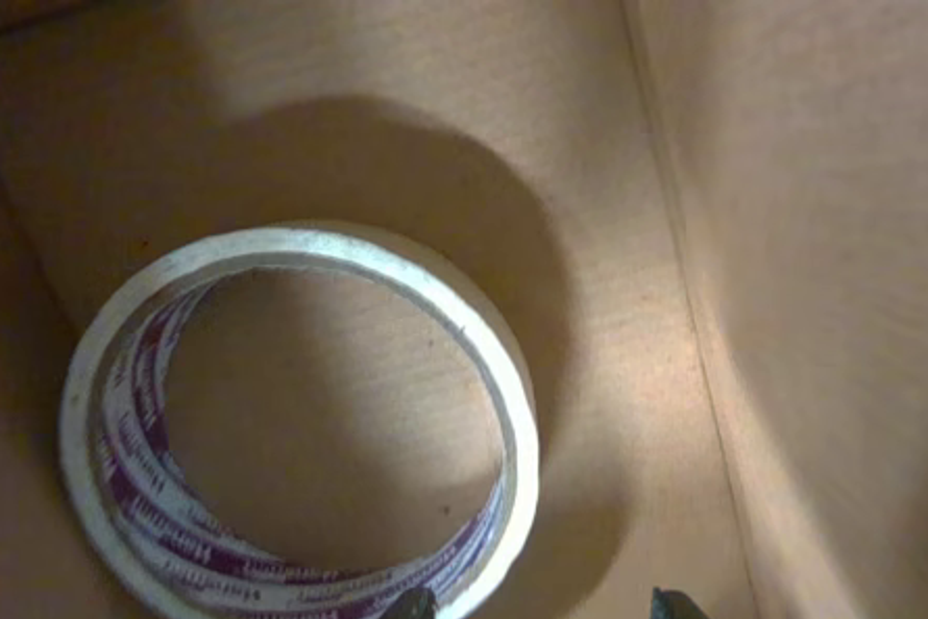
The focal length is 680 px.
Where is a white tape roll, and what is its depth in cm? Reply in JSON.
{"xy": [282, 611], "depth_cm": 14.8}
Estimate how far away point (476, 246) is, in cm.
14.3
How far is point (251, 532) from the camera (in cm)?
16.0
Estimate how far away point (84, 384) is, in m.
0.124
